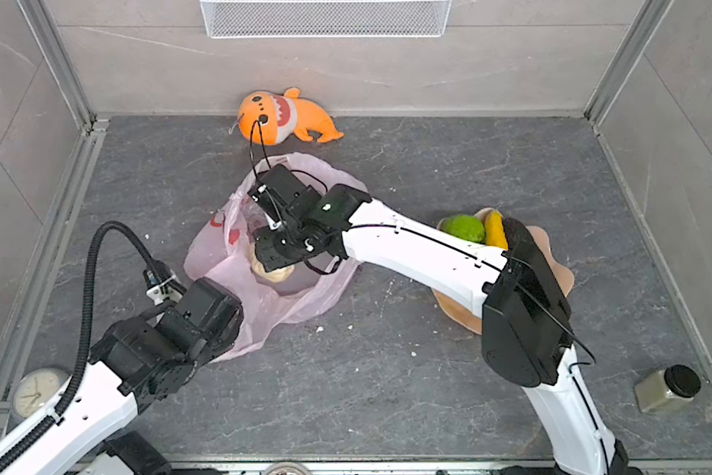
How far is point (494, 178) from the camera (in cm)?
112.4
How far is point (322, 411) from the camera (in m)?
0.828
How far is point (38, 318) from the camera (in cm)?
94.0
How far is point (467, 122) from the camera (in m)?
1.227
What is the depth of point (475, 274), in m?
0.540
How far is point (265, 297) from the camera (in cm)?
88.2
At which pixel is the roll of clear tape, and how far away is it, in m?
(284, 465), 0.761 m
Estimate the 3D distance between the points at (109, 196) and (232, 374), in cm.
45.8
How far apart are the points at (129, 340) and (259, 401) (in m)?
0.368
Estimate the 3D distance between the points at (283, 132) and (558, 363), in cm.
71.1
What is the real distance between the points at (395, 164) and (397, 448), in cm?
54.7
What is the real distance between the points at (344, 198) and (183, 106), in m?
0.718
